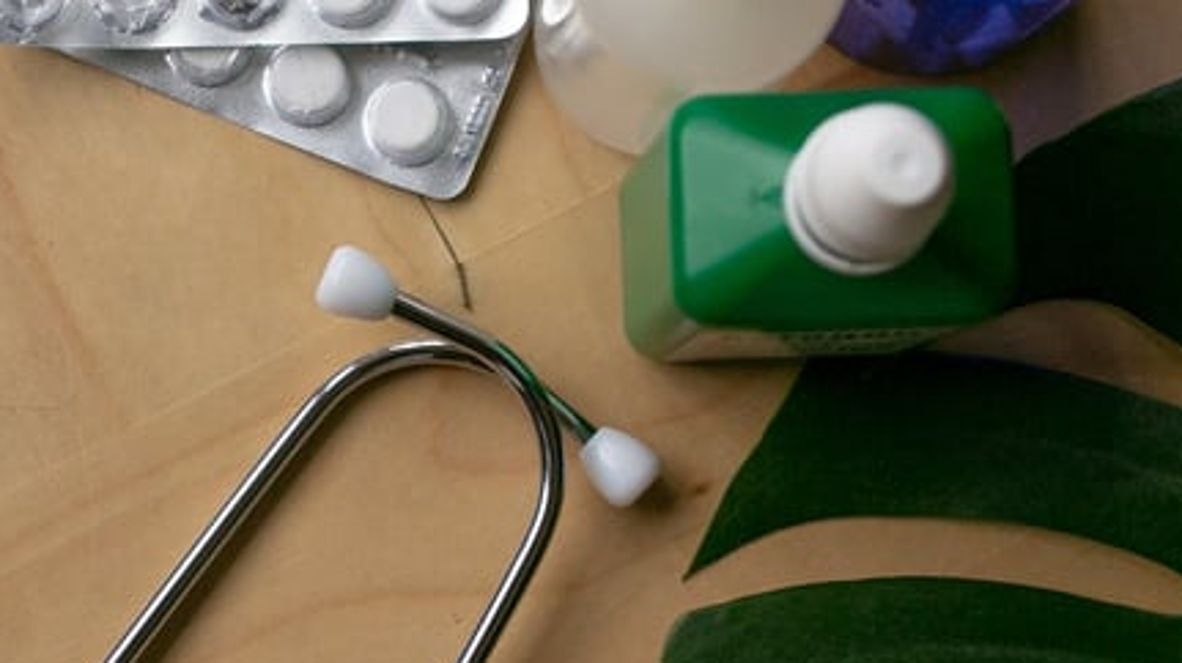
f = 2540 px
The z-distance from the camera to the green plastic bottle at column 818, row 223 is 37 centimeters.
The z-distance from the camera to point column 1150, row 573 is 43 centimeters.
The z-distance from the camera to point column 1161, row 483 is 42 centimeters.
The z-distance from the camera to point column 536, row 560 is 42 centimeters.
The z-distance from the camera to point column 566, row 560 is 44 centimeters.
